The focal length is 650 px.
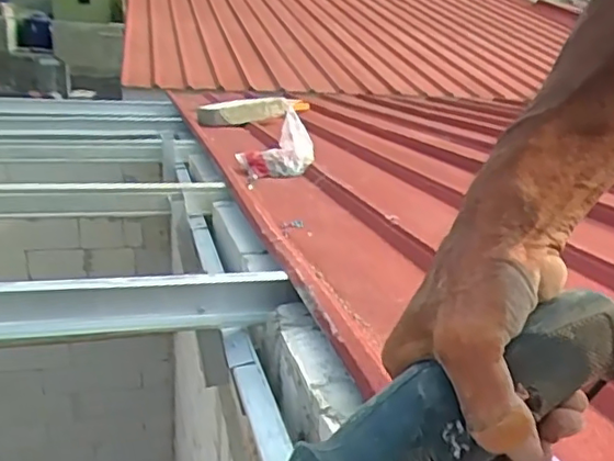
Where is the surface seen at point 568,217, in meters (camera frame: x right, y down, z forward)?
(0.127, -0.006, 0.313)

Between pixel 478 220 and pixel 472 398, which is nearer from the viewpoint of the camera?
pixel 472 398

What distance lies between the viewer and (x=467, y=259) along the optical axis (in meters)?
0.288

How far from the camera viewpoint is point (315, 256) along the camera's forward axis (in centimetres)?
111.7

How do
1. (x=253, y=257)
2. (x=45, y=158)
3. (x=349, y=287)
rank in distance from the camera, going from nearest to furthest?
1. (x=349, y=287)
2. (x=253, y=257)
3. (x=45, y=158)

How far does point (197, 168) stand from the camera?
232.7 cm

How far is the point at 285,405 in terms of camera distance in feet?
2.858

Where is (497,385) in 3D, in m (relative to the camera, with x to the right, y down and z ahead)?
(0.077, 0.063, 0.264)

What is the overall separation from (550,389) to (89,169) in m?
2.201

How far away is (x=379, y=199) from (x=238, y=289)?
63.1 cm

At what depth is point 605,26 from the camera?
30.8 cm

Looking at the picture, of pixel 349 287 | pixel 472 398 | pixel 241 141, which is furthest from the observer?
pixel 241 141

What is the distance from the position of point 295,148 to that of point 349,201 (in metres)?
0.417

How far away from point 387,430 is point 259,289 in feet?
2.272

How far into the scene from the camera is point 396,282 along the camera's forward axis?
1.008 metres

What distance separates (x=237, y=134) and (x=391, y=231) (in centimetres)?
179.2

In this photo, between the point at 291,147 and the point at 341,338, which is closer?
the point at 341,338

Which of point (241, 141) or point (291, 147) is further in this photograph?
point (241, 141)

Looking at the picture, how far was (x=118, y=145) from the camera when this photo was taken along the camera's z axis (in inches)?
93.94

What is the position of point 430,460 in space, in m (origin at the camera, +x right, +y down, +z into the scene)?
(0.051, 0.095, 0.270)

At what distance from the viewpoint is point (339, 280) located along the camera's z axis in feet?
3.345

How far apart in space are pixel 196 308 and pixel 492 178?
0.704 m

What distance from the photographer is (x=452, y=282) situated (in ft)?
0.931
